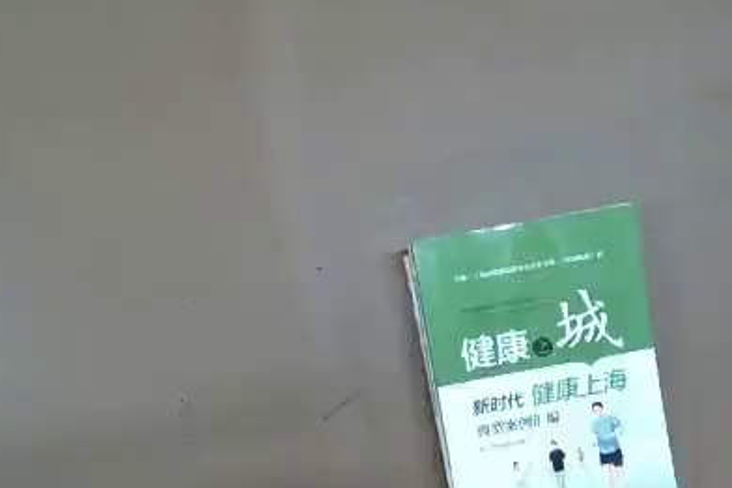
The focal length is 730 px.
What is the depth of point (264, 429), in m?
0.594
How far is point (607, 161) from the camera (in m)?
0.593
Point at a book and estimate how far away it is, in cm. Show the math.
Position in the image: (533, 318)
Edge pixels: (433, 394), (653, 356)
Size in pixels = √((653 − 433)² + (394 − 356)²) = 223 px
Actual size ≈ 17.4 cm
Distance from the camera = focal length × actual size ÷ size in pixels = 730 × 17.4 ÷ 223 = 57.0 cm
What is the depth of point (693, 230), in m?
0.598
